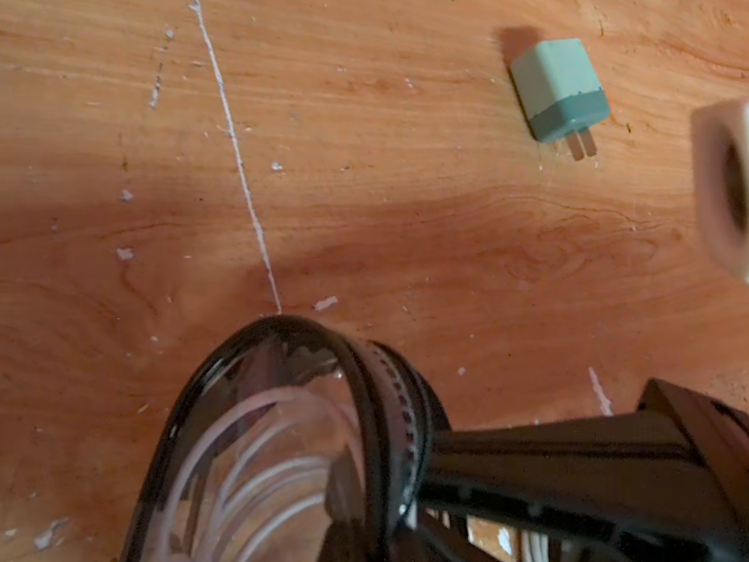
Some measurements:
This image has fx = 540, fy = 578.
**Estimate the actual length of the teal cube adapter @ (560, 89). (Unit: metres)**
My estimate is 0.06 m.

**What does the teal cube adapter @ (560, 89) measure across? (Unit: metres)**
I'd estimate 0.04 m.

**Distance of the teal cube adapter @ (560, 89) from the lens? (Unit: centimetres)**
Estimated at 28 cm.

